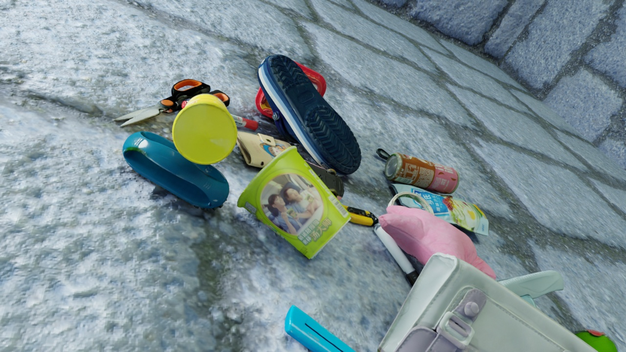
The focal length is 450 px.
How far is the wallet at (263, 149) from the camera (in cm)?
74.5
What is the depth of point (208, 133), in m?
0.56
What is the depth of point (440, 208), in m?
0.85
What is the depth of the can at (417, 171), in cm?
91.1
